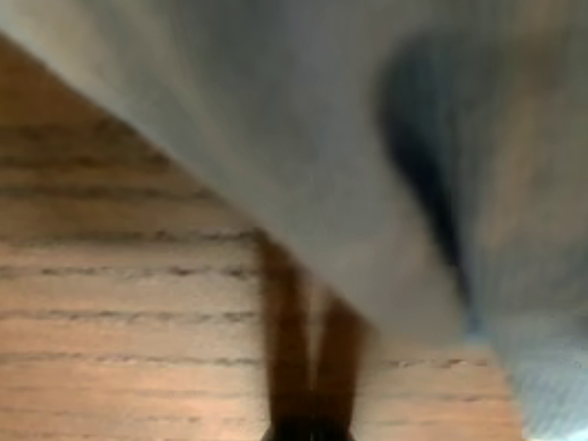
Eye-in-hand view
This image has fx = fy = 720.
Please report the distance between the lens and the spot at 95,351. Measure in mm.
86 millimetres
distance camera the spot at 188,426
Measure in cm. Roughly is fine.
10 centimetres
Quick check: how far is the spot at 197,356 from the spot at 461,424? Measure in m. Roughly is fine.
0.04 metres
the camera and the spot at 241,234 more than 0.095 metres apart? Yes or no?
No
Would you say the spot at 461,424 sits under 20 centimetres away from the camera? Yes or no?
Yes
